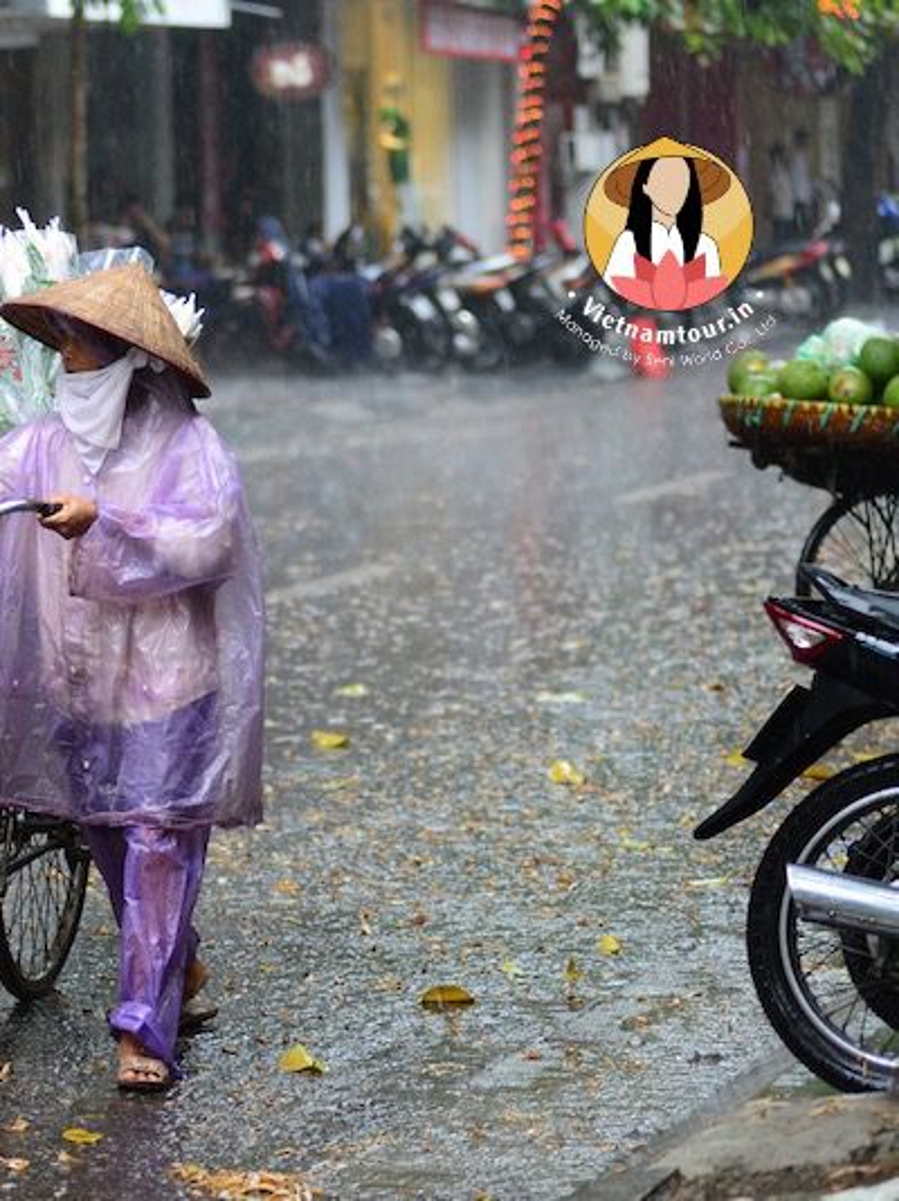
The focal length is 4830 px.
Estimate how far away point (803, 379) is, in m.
15.104
